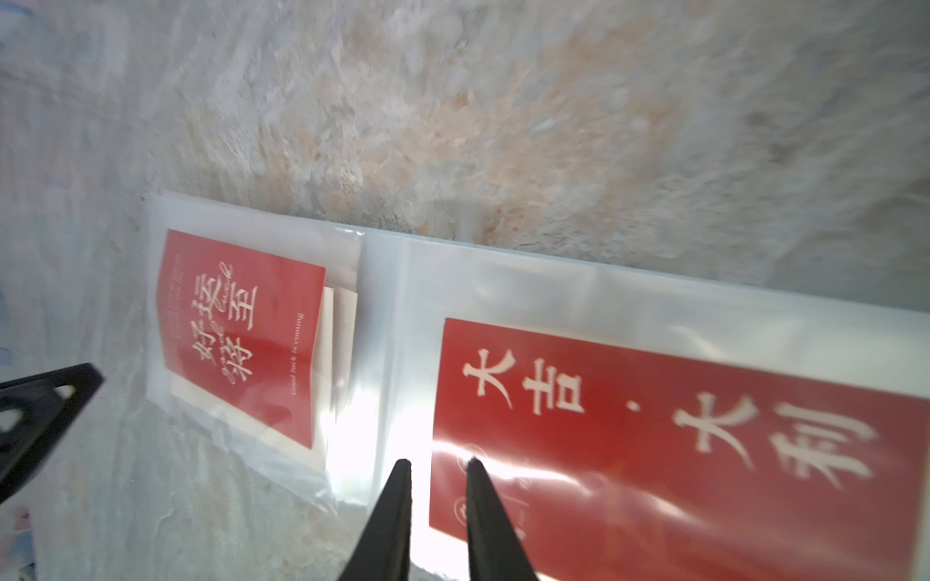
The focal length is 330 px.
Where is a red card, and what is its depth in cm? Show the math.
Pixel: (240, 299)
Edge pixels: (224, 400), (261, 252)
Span in the image = sqrt((261 - 224)**2 + (400 - 252)**2) = 153 px
Physical span ~ 8.7 cm
Depth = focal length * physical span / span in the image = 330 * 8.7 / 153 = 18.8 cm
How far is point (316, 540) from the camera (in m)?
0.212
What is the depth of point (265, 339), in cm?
17.4
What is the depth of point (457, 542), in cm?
14.6
